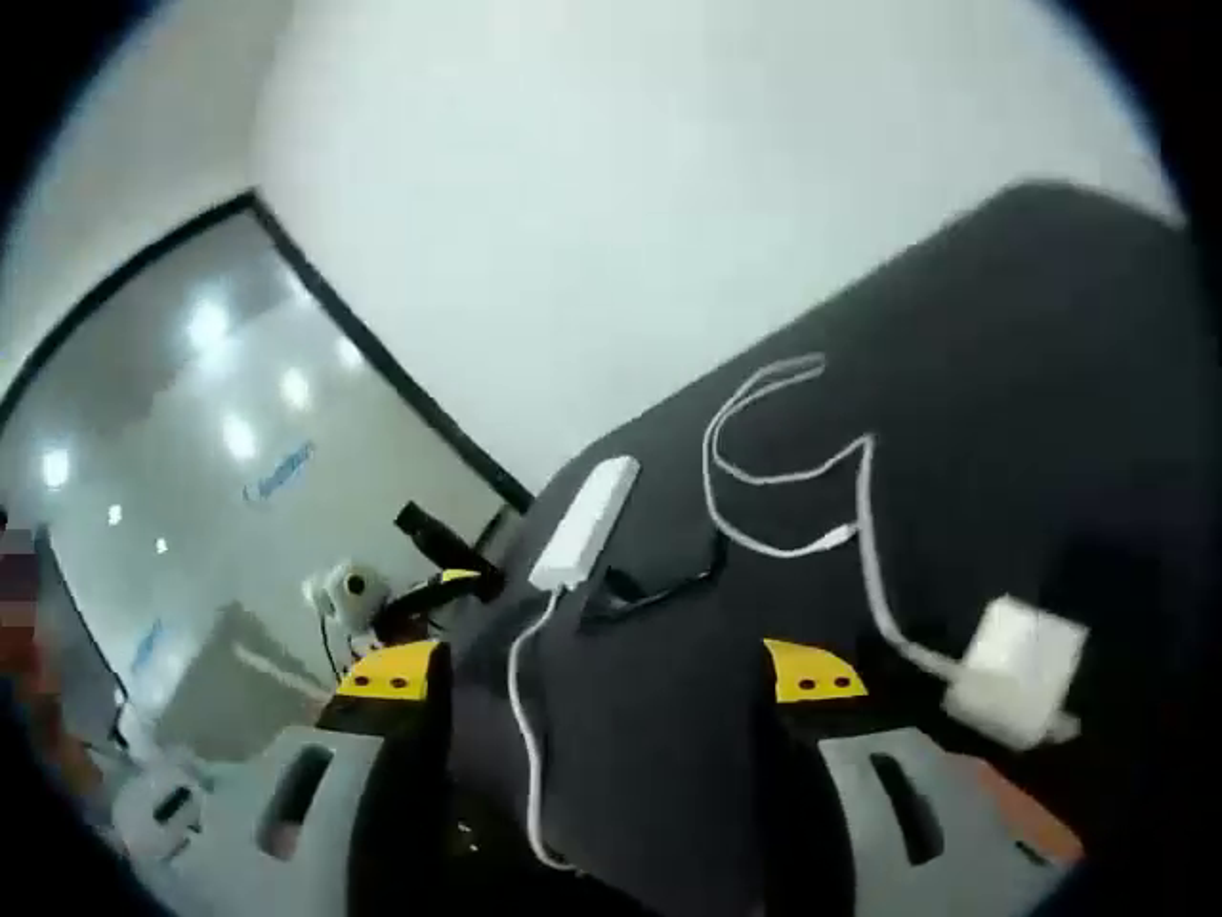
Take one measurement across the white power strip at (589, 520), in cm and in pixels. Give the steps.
Physical size ≈ 21.5 cm
Opposite edges: (548, 592), (627, 456)
Apparent size = sqrt((627 - 548)^2 + (592 - 456)^2) = 157 px
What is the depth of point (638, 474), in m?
0.569
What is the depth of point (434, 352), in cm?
93.4
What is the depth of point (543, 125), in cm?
49.4
